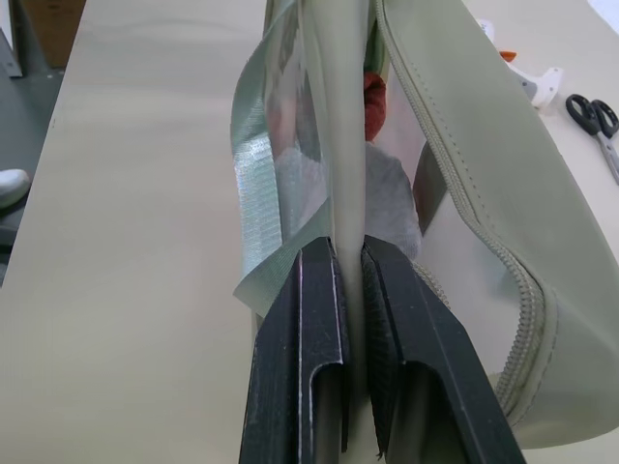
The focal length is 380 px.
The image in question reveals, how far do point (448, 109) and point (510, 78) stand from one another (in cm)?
2.9

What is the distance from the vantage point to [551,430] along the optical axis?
8.1 centimetres

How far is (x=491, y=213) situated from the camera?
9.9 centimetres

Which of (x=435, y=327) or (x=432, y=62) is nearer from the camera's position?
(x=435, y=327)

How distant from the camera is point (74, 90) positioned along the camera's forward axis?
0.313 meters

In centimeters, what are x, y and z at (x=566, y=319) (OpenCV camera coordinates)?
(5.3, 1.8, 7.7)

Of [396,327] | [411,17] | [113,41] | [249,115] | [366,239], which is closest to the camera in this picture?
[396,327]

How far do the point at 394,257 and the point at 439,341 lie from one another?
20 millimetres

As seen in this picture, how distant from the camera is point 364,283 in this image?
7.7 centimetres

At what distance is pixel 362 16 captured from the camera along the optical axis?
11.0 centimetres

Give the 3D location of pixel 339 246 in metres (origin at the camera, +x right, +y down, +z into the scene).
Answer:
(0.008, 0.003, 0.083)

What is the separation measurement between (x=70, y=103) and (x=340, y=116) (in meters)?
0.297

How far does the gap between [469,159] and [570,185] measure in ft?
0.108

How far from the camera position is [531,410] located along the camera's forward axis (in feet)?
0.246

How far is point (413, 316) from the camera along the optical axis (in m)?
0.064

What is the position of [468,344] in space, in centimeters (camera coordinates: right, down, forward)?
(2.7, 1.8, 6.1)

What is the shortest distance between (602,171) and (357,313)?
0.446 m

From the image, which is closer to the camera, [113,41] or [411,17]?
[411,17]

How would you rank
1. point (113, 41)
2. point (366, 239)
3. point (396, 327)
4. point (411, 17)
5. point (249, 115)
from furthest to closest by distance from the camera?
point (113, 41)
point (249, 115)
point (411, 17)
point (366, 239)
point (396, 327)

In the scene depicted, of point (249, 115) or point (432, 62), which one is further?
point (249, 115)

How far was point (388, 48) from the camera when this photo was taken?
0.373 feet

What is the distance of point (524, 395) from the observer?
0.074 m
